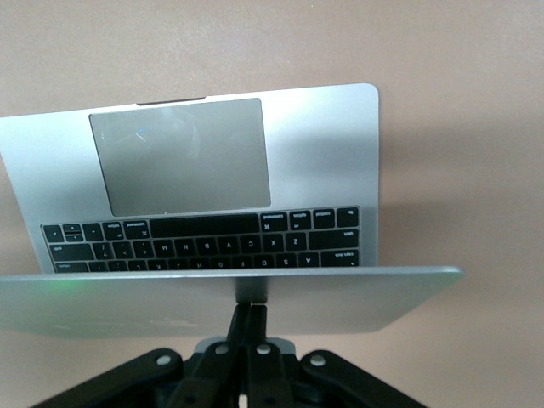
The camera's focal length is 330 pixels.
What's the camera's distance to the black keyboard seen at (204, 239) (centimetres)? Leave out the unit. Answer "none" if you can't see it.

27.8

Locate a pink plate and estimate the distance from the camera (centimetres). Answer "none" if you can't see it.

none

